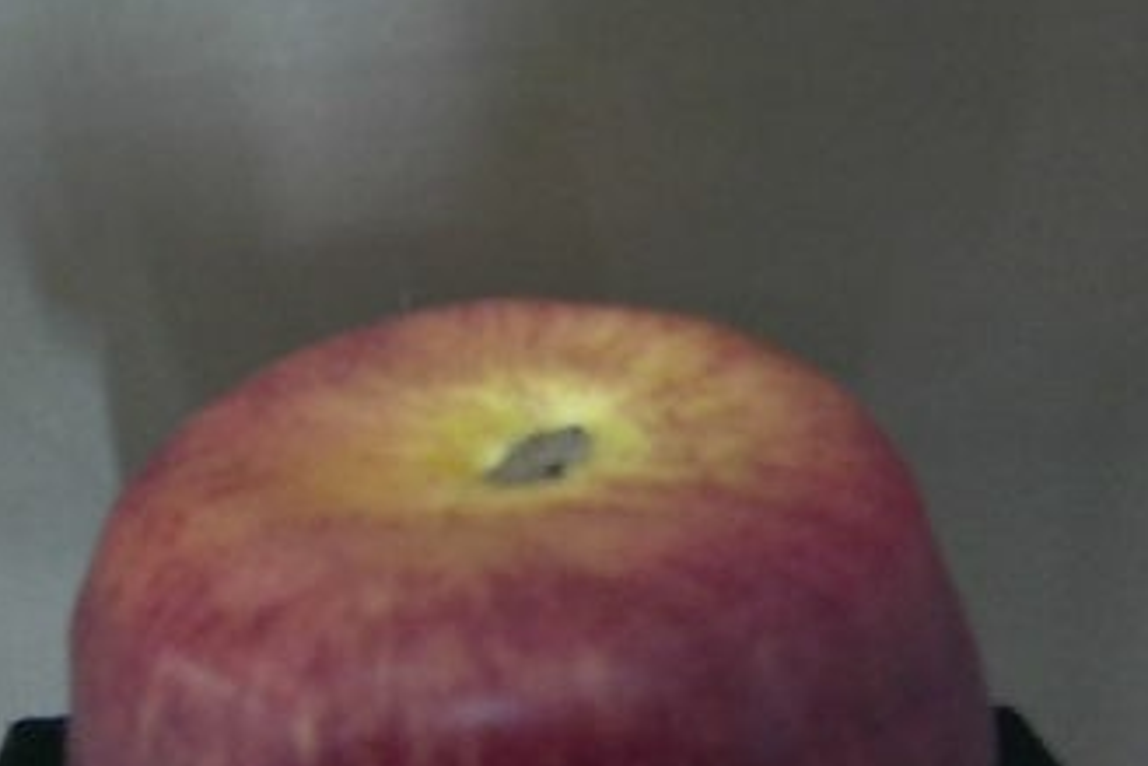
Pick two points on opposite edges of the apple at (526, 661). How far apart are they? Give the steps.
Physical size ≈ 7.6 cm
Edges: (71, 661), (978, 661)
Apparent size = 978 - 71 = 907 px
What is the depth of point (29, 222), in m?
0.156
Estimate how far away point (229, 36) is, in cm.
14.9
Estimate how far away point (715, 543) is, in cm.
12.7
